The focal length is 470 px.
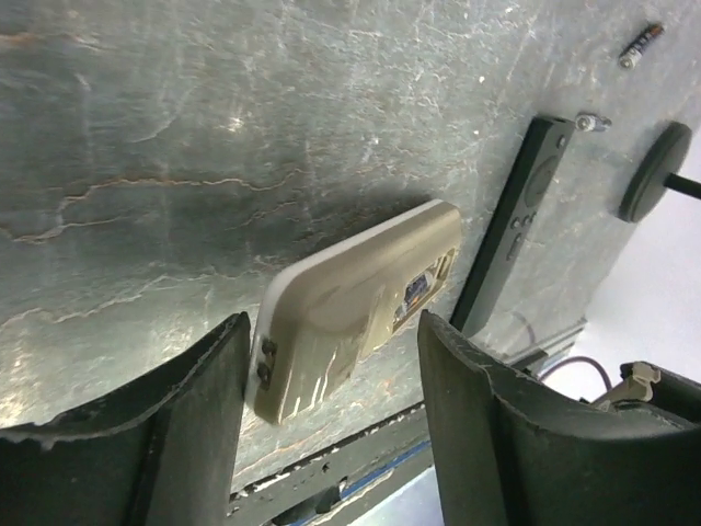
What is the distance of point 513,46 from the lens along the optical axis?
8.11 inches

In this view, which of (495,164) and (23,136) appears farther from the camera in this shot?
(495,164)

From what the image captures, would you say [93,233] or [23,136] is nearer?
[23,136]

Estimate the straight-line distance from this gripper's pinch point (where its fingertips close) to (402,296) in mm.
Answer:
35

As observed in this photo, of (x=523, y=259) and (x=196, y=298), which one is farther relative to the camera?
(x=523, y=259)

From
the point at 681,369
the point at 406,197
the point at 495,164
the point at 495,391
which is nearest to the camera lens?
the point at 495,391

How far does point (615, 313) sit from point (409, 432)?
526 mm

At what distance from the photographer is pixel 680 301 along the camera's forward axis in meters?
0.696

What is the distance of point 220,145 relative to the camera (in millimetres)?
128

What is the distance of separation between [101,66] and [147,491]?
0.084 meters

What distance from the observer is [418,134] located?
7.48 inches

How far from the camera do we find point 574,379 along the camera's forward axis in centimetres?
79.0

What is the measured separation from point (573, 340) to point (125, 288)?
78.0cm

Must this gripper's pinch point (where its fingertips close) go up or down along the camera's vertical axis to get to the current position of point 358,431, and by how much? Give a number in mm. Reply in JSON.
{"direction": "down", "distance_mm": 91}

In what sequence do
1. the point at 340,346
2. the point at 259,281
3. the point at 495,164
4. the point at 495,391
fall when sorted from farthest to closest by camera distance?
the point at 495,164 → the point at 259,281 → the point at 340,346 → the point at 495,391

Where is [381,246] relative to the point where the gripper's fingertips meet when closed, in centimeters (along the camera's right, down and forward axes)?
(1.5, -2.5, 0.9)

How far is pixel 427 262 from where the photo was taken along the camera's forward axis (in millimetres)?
186

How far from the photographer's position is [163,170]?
0.394ft

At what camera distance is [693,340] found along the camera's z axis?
689 millimetres

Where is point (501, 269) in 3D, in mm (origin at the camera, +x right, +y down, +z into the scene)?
(97, 4, 306)

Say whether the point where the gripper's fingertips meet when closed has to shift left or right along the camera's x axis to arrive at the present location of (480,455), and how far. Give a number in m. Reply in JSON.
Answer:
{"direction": "right", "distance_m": 0.029}

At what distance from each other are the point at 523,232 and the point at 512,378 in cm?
22.3

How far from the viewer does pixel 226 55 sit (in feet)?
0.380

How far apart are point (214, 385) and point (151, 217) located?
0.050m

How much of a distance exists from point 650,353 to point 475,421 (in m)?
0.777

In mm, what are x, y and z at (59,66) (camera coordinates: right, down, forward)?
(-58, -39, 92)

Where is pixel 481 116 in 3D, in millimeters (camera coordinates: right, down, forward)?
(60, -67, 217)
